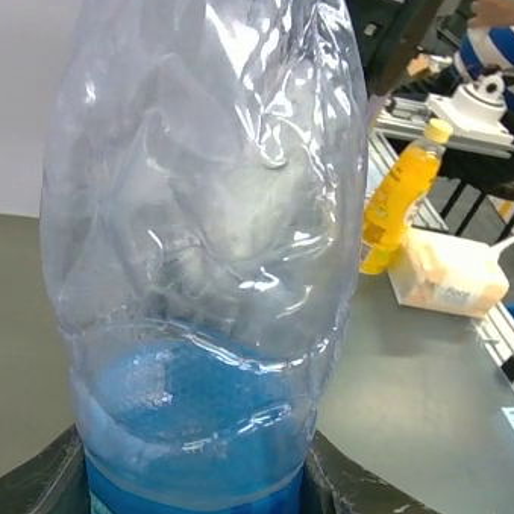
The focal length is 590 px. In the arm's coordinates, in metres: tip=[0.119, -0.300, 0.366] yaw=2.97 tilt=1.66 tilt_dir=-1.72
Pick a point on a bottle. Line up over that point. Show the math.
Bottle: pixel (197, 361)
Spot straight below the gripper: (193, 423)
Gap right in the picture ≈ -0.010 m
Gap up in the picture ≈ -0.030 m (measured in the arm's xy plane; from this camera angle, the point appears above the landing spot)
Picture right, in the arm's axes = (cos(yaw), sin(yaw)) = (cos(2.97), sin(2.97)) = (-0.985, 0.171)
Picture up, in the arm's axes = (-sin(yaw), cos(yaw)) = (-0.171, -0.985)
Move = gap right × picture right + gap up × picture up = -0.010 × (-0.985, 0.171) + (-0.030) × (-0.171, -0.985) = (0.015, 0.028) m
Goal = tip + move = (0.119, -0.300) + (0.015, 0.028) = (0.134, -0.272) m
Length of the move = √(0.015² + 0.028²) = 0.032 m
Lined up already (within 0.02 m)? 0.032 ≥ 0.02, so no
